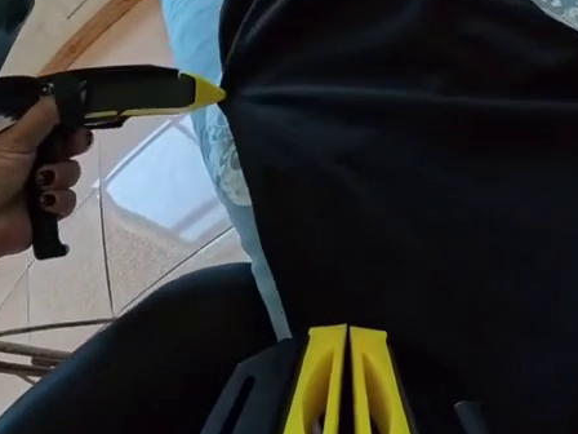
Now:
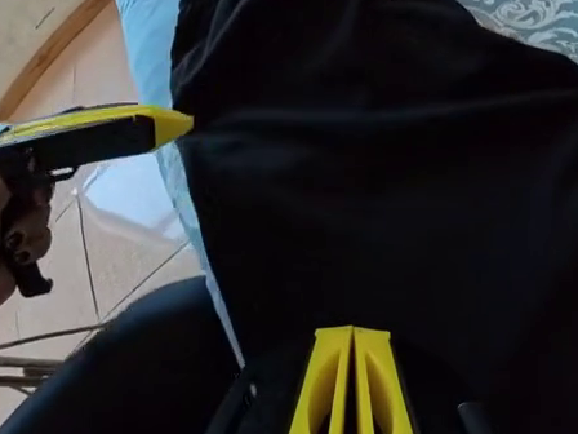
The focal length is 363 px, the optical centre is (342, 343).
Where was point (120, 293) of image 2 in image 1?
[137, 288]
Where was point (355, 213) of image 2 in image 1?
[427, 198]
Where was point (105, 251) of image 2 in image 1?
[123, 246]
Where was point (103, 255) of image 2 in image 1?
[122, 249]
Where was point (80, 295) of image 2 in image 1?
[95, 288]
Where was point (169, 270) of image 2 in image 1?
[192, 264]
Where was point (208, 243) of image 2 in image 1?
[259, 219]
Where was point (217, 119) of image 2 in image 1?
[270, 94]
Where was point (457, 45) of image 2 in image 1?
[530, 40]
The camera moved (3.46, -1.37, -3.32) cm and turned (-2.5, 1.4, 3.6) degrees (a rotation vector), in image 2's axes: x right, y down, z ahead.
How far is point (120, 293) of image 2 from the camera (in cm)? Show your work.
Same point in image 1: (137, 288)
Lens distortion: too large to triangulate
Estimated depth ≈ 115.9 cm
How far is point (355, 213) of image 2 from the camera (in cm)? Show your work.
Same point in image 1: (427, 198)
Lens distortion: too large to triangulate
Estimated depth ≈ 25.6 cm
